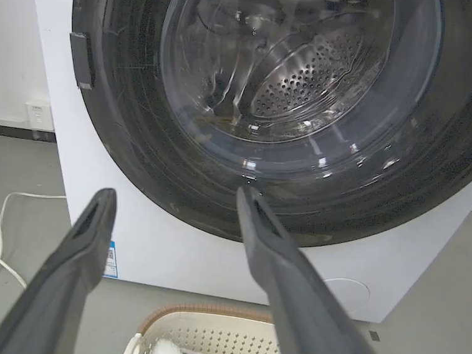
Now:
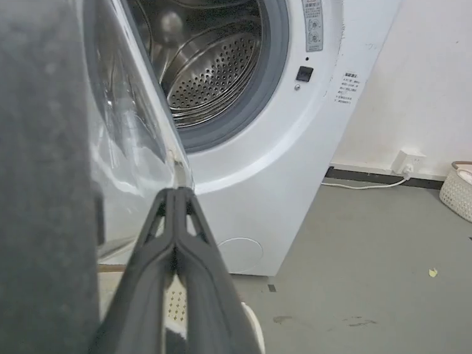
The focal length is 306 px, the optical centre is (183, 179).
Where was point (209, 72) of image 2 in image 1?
[302, 73]
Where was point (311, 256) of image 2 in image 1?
[422, 298]
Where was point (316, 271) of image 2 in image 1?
[430, 317]
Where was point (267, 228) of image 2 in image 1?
[380, 269]
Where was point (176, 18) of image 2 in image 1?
[270, 14]
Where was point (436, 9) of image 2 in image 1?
out of view
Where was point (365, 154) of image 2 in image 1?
out of view
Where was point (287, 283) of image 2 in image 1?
[397, 332]
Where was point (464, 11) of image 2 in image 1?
out of view
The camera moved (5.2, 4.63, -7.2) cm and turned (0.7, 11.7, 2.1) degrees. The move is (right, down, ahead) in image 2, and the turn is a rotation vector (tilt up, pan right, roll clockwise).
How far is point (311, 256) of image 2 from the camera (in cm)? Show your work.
Match in image 1: (422, 298)
Lens distortion: too large to triangulate
Depth by eye ~ 82.8 cm
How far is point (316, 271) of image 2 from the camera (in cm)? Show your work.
Match in image 1: (430, 317)
Lens distortion: too large to triangulate
Depth by eye ~ 78.7 cm
